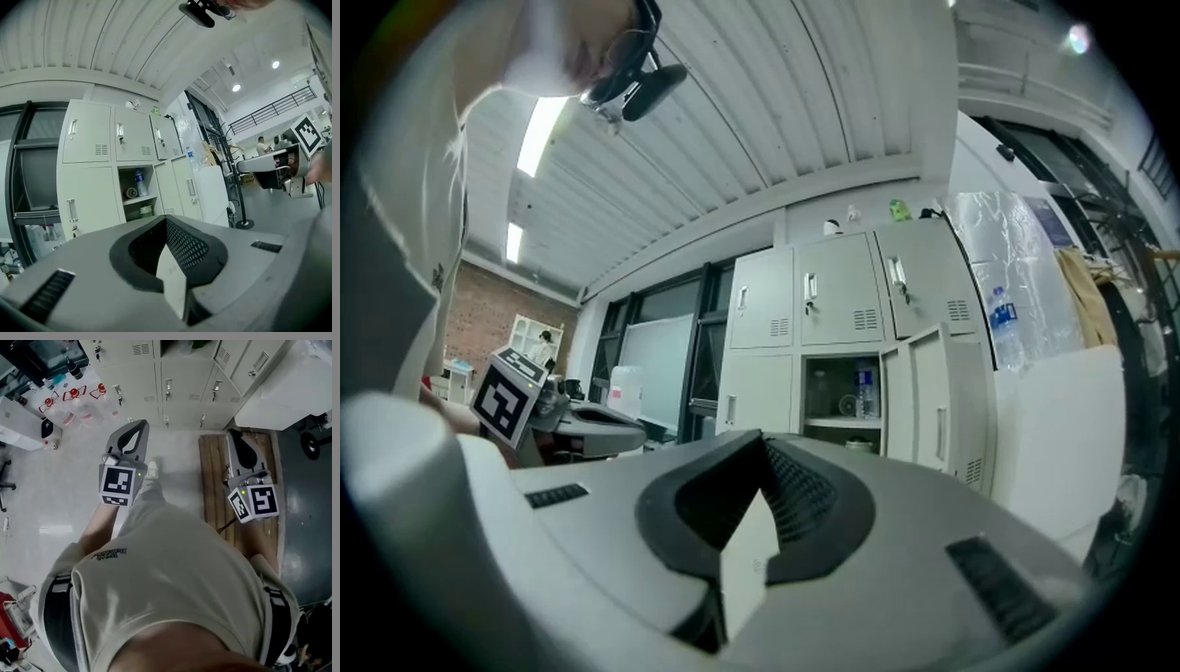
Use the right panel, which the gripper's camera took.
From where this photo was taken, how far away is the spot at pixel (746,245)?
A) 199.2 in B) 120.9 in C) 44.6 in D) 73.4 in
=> D)
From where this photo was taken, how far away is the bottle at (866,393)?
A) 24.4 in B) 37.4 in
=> A)
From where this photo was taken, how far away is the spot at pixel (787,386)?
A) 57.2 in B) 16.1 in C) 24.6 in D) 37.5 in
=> C)
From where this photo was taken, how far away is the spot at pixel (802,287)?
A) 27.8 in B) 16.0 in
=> A)
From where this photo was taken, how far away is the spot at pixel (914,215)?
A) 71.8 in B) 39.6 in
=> B)
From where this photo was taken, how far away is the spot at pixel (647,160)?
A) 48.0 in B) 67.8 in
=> A)
